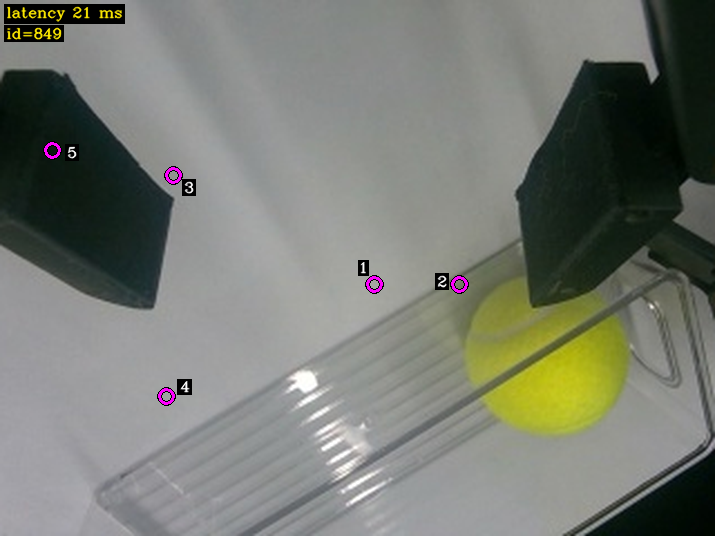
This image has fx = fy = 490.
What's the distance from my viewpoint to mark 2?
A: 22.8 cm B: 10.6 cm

A

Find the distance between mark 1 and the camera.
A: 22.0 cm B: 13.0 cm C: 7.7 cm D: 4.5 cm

A

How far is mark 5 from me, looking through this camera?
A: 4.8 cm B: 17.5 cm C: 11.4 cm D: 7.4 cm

D

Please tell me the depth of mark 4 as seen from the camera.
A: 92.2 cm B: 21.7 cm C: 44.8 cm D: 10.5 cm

B

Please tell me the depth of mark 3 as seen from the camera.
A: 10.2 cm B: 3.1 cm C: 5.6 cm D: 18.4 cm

D

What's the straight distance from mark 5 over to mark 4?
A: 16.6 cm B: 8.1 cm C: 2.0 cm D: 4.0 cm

A

